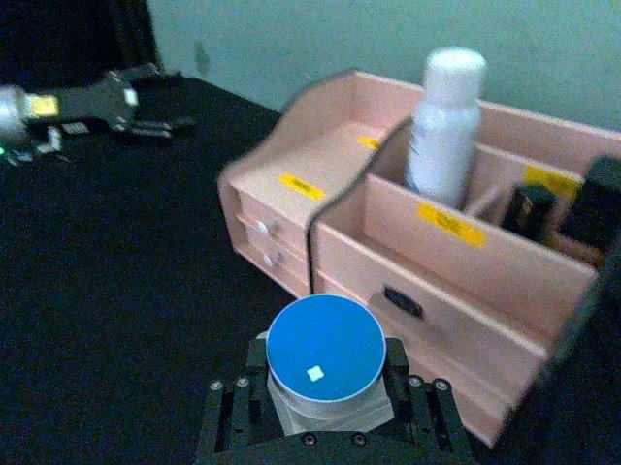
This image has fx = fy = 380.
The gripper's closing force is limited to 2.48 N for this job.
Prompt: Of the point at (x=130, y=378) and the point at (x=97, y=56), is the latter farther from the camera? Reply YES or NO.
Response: YES

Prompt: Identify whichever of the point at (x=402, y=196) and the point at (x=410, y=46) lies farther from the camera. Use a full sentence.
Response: Of the point at (x=402, y=196) and the point at (x=410, y=46), the more remote from the camera is the point at (x=410, y=46).

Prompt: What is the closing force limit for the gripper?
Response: 2.48 N

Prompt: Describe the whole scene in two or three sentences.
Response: A gripper at the bottom of the view holds an object with a round blue top above a black surface. Behind it is a pale pink desk organizer with small drawers, open compartments and yellow labels, holding a white bottle and some dark items. Another mechanical device lies on the black surface at the upper left, and a pale greenish wall is in the background.

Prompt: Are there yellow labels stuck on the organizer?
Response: Yes, several yellow labels are stuck on it.

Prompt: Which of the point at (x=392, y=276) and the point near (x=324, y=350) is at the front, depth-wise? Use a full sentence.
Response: Between the point at (x=392, y=276) and the point near (x=324, y=350), the lens is nearest to the point near (x=324, y=350).

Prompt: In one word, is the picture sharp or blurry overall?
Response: Blurry

